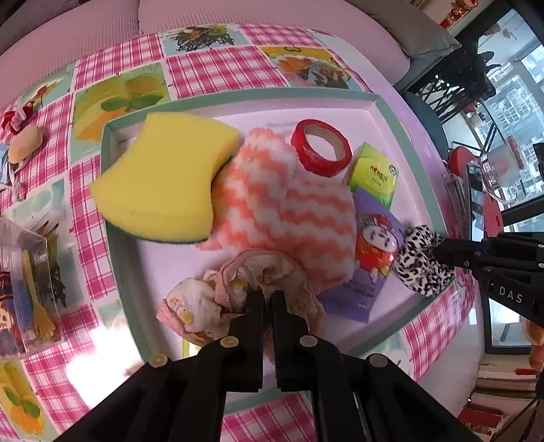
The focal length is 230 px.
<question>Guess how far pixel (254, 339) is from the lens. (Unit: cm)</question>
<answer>approx. 8.0 cm</answer>
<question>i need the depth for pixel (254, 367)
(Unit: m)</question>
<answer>approx. 0.067 m</answer>
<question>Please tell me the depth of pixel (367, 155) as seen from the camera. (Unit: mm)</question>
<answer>approx. 190 mm</answer>
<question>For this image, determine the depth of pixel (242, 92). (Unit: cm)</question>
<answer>approx. 17.4 cm</answer>
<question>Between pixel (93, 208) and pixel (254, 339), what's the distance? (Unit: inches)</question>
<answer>approx. 6.5 in</answer>
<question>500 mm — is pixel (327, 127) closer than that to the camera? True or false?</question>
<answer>true</answer>
